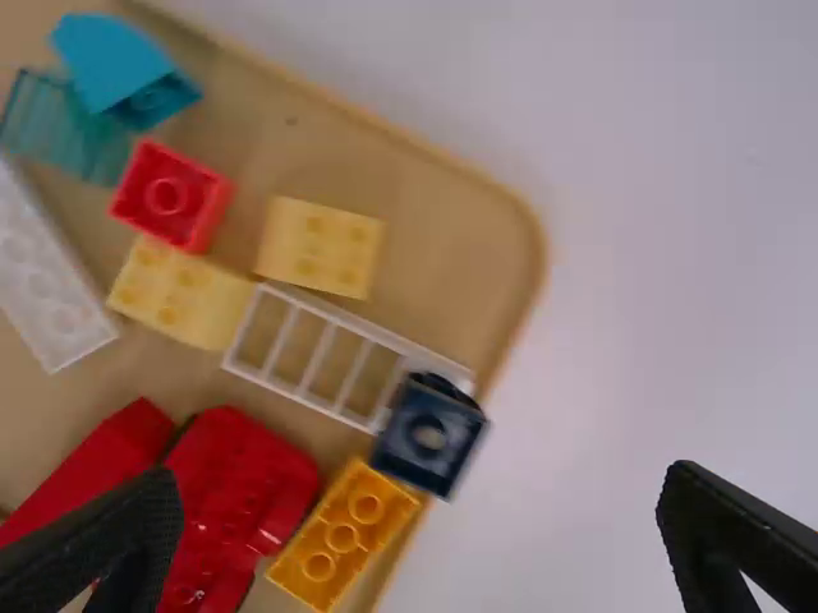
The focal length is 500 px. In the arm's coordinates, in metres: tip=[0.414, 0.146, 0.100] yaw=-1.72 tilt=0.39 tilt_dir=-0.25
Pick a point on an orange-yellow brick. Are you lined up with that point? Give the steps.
Orange-yellow brick: pixel (341, 534)
Where the gripper would land: (412, 394)
Offset right in the picture ~ -0.029 m
Offset up in the picture ~ -0.066 m
Picture right, in the arm's axes = (cos(yaw), sin(yaw)) = (cos(-1.72), sin(-1.72)) = (-0.149, -0.989)
Picture up, in the arm's axes = (-sin(yaw), cos(yaw)) = (0.989, -0.149)
Move = offset right * picture right + offset up * picture up = -0.029 * (-0.149, -0.989) + (-0.066) * (0.989, -0.149) = (-0.061, 0.039) m
Goal = tip + move = (0.414, 0.146) + (-0.061, 0.039) = (0.353, 0.185) m
Distance to move = sqrt((-0.061)**2 + 0.039**2) = 0.072 m
Lined up (within 0.02 m)? 0.072 >= 0.02, so no
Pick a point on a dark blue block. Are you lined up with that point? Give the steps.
Dark blue block: pixel (430, 434)
Where the gripper would land: (412, 394)
Offset right in the picture ~ 0.006 m
Offset up in the picture ~ -0.014 m
Picture right, in the arm's axes = (cos(yaw), sin(yaw)) = (cos(-1.72), sin(-1.72)) = (-0.149, -0.989)
Picture up, in the arm's axes = (-sin(yaw), cos(yaw)) = (0.989, -0.149)
Move = offset right * picture right + offset up * picture up = 0.006 * (-0.149, -0.989) + (-0.014) * (0.989, -0.149) = (-0.015, -0.004) m
Goal = tip + move = (0.414, 0.146) + (-0.015, -0.004) = (0.399, 0.142) m
Distance to move = sqrt((-0.015)**2 + (-0.004)**2) = 0.016 m
Lined up (within 0.02 m)? 0.016 < 0.02, so yes
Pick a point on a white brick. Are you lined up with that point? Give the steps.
White brick: pixel (49, 268)
Where the gripper would land: (412, 394)
Offset right in the picture ~ -0.144 m
Offset up in the picture ~ 0.046 m
Picture right, in the arm's axes = (cos(yaw), sin(yaw)) = (cos(-1.72), sin(-1.72)) = (-0.149, -0.989)
Picture up, in the arm's axes = (-sin(yaw), cos(yaw)) = (0.989, -0.149)
Move = offset right * picture right + offset up * picture up = -0.144 * (-0.149, -0.989) + 0.046 * (0.989, -0.149) = (0.067, 0.136) m
Goal = tip + move = (0.414, 0.146) + (0.067, 0.136) = (0.481, 0.282) m
Distance to move = sqrt(0.067**2 + 0.136**2) = 0.152 m
Lined up (within 0.02 m)? 0.152 >= 0.02, so no
